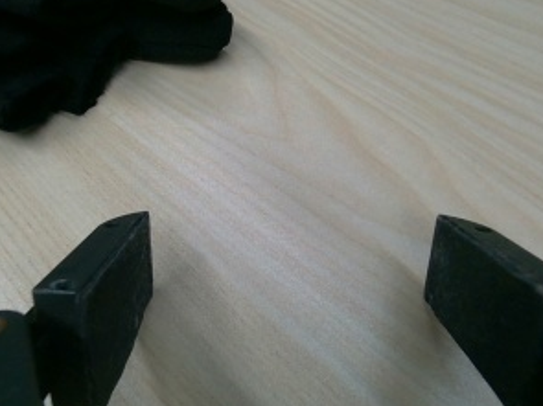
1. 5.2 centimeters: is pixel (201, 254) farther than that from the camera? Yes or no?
Yes.
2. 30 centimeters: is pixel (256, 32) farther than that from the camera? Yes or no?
No.
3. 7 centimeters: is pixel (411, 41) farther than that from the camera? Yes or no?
Yes.
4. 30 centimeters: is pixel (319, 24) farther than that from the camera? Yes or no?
No.
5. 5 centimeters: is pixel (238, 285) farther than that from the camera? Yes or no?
Yes.
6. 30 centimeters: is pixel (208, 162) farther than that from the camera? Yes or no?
No.
